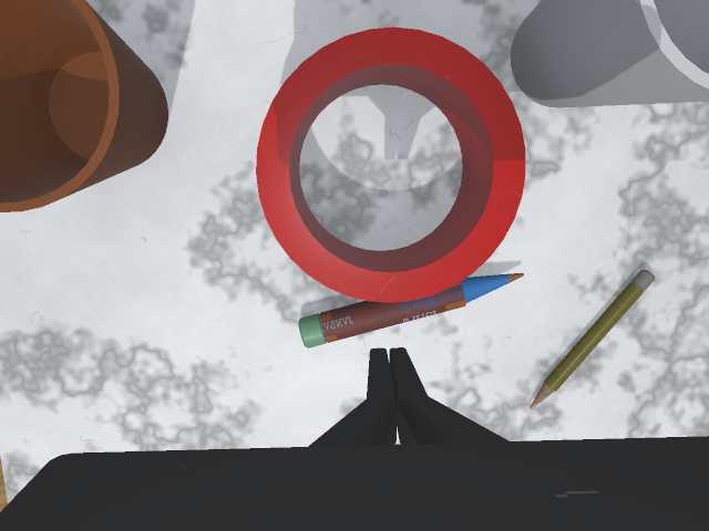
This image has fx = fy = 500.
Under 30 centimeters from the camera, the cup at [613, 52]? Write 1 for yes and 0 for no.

1

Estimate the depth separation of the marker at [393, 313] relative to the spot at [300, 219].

4.3 centimeters.

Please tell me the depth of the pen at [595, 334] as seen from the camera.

24.4 centimeters.

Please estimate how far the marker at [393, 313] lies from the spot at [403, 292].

3.8 centimeters.

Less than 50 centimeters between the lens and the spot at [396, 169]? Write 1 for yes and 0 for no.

1

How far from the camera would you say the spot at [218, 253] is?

23.7 centimeters.

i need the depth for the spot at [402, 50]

17.6 centimeters.

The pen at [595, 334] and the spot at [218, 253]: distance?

18.7 centimeters.

